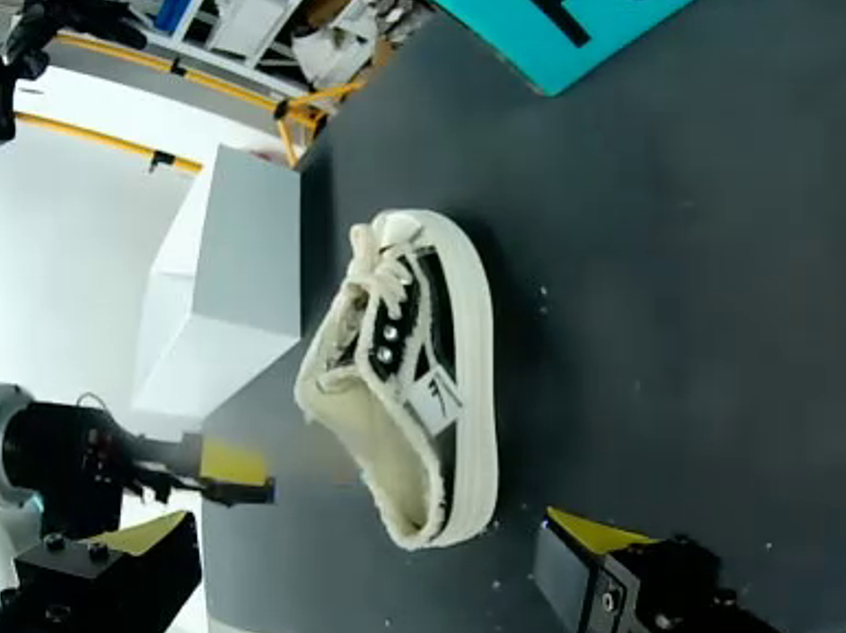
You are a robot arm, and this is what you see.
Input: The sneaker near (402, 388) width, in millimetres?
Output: about 141 millimetres
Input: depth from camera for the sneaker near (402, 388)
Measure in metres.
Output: about 0.285 metres
